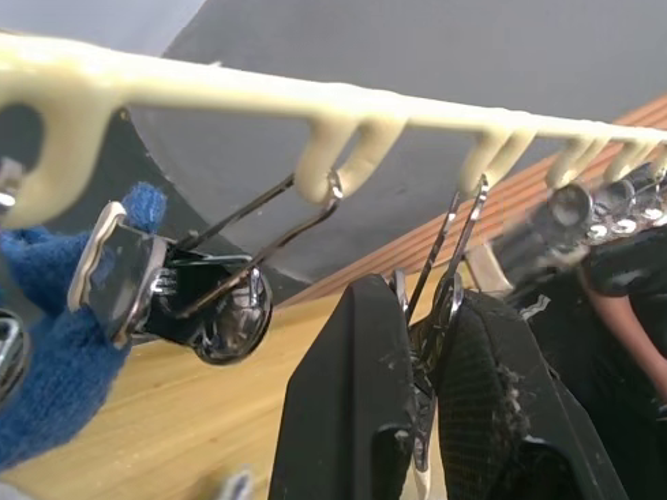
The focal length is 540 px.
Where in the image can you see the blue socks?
(60,335)

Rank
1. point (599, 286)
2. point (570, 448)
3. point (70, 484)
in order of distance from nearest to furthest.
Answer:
1. point (570, 448)
2. point (70, 484)
3. point (599, 286)

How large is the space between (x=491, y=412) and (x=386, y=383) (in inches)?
0.55

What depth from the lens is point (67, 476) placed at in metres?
0.271

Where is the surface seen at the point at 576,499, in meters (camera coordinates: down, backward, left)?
(0.028, -0.057, -0.027)

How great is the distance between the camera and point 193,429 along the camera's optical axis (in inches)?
12.75

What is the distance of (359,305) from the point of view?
0.082 meters

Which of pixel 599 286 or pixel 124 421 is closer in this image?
pixel 124 421

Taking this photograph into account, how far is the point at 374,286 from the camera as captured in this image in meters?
0.087

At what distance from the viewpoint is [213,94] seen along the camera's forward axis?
2.93 inches

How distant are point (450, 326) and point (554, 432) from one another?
0.087 ft

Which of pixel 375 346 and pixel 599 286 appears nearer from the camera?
pixel 375 346

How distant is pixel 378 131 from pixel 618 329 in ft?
3.280

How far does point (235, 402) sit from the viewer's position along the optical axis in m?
0.351

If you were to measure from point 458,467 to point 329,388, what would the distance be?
2.2 cm

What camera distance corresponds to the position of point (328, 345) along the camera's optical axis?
0.076 metres

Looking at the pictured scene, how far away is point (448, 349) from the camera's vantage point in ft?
0.278

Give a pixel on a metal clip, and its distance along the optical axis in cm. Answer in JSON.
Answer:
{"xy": [441, 300], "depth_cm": 8.8}

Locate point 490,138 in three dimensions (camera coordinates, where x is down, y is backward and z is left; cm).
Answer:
(-2.3, -11.0, -3.3)
